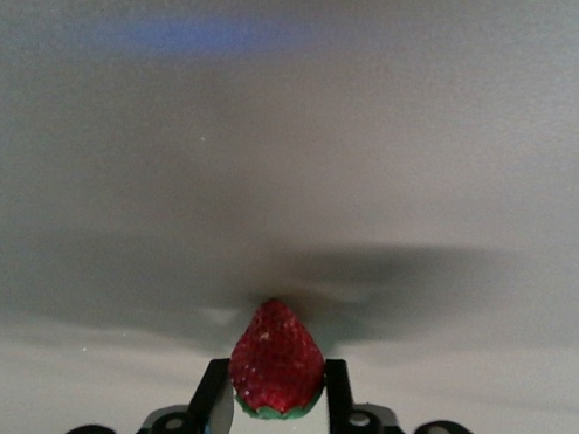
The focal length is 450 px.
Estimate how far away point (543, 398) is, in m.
0.181
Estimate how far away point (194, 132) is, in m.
0.104
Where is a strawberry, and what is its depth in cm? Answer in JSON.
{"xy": [276, 365], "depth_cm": 13.6}
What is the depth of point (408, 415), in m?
0.201
